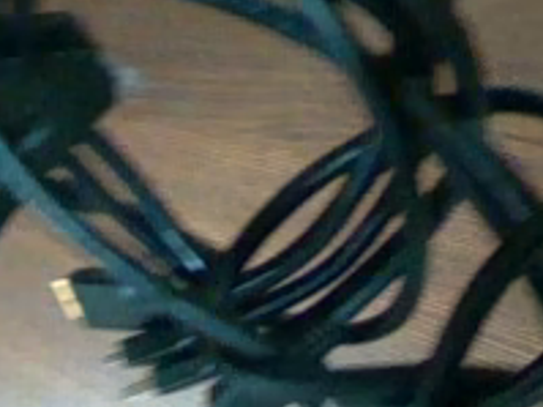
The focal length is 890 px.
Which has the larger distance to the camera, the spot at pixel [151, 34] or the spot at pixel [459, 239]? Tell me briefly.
The spot at pixel [151, 34] is the farther one.
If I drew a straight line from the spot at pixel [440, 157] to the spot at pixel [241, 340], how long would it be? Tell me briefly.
It's about 52 millimeters.
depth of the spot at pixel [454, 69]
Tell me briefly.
Approximately 147 millimeters.
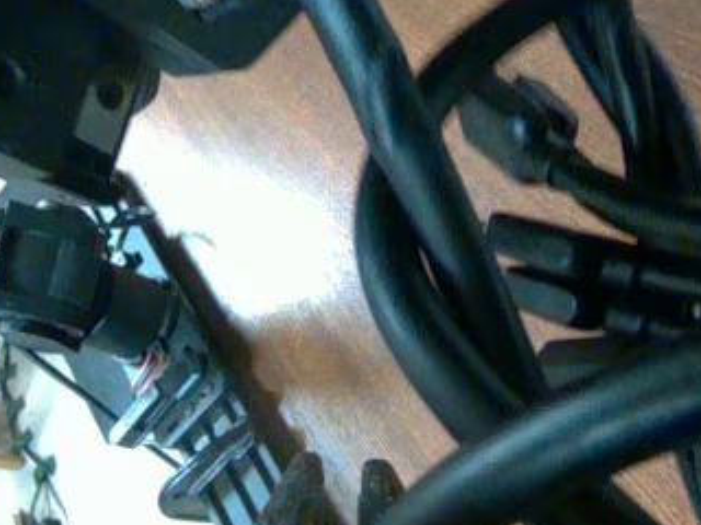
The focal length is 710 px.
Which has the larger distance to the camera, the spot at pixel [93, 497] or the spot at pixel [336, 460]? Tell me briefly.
The spot at pixel [93, 497] is the farther one.
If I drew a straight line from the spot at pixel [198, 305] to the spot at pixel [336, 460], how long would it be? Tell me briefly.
It's about 180 millimeters.
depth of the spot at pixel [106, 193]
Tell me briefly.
Approximately 130 millimeters.
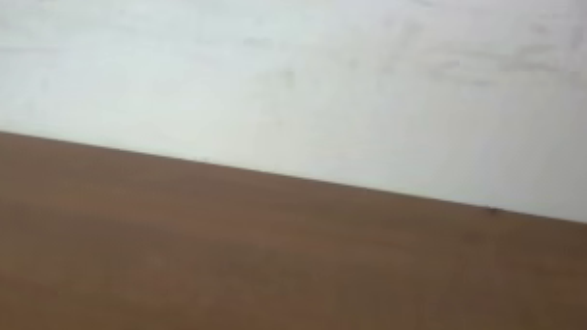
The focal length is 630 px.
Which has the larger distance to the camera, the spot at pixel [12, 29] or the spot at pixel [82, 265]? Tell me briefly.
The spot at pixel [12, 29] is the farther one.
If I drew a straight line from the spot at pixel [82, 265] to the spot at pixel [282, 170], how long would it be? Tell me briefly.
It's about 255 millimeters.
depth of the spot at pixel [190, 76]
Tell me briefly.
Approximately 612 millimeters.
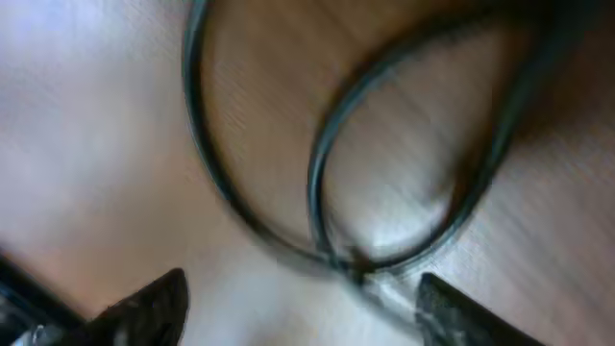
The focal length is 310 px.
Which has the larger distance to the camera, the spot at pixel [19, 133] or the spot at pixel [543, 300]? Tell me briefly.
The spot at pixel [19, 133] is the farther one.
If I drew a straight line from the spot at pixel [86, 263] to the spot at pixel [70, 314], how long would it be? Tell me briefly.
It's about 100 millimeters.
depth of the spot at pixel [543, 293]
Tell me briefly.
Approximately 113 millimeters.
